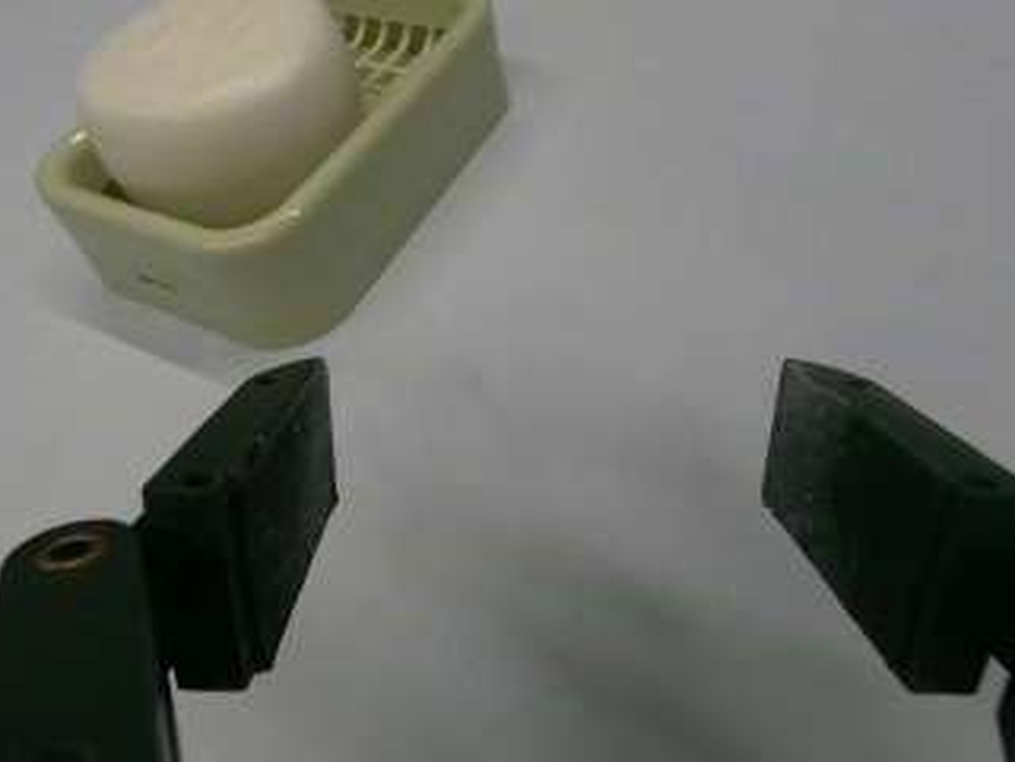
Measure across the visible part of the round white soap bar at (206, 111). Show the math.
Actual size ≈ 6.2 cm
Edge pixels: (103, 163), (344, 42)
Size in pixels = √((344 − 103)² + (163 − 42)²) = 270 px
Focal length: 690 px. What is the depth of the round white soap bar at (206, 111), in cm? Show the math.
Distance from the camera = focal length × actual size ÷ size in pixels = 690 × 6.2 ÷ 270 = 15.8 cm
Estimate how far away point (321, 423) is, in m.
0.097
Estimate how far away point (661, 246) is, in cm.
17.6
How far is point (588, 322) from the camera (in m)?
0.165
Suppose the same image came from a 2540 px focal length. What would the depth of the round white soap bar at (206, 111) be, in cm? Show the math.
Distance from the camera = focal length × actual size ÷ size in pixels = 2540 × 6.2 ÷ 270 = 58.3 cm
